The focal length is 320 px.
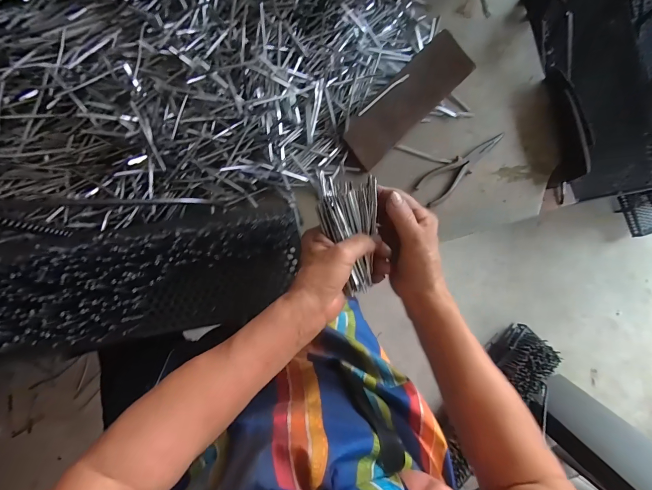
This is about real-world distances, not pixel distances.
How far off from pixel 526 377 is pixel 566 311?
0.294 m

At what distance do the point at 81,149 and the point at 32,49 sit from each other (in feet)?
0.523

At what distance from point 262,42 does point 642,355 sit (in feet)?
4.395

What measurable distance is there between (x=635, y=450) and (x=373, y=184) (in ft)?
3.452

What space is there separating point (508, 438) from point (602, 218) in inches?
45.09

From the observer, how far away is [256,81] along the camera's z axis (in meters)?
0.487

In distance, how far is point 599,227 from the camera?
1109 mm

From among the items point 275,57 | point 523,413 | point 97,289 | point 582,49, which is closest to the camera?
point 523,413

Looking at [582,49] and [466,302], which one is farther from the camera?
[466,302]

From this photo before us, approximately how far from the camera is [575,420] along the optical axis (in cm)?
94.4

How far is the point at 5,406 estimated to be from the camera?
2.816 ft

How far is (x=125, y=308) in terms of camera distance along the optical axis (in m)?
0.362

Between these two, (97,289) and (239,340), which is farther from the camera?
(97,289)

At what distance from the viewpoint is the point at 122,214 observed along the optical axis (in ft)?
1.485

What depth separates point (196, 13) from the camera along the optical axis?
0.470 meters

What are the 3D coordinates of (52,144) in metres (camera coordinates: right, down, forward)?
(-0.397, -0.146, 0.467)

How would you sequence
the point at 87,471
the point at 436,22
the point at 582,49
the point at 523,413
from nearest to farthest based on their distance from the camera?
the point at 87,471 < the point at 523,413 < the point at 436,22 < the point at 582,49

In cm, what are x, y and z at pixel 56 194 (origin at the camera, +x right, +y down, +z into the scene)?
(-39.2, -7.3, 46.6)

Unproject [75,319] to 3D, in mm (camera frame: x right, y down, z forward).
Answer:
(-276, 82, 354)

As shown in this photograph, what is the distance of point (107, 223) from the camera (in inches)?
17.58

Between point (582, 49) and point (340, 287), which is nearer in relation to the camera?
point (340, 287)

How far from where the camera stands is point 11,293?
34.9 centimetres

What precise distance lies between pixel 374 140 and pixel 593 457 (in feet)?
3.129
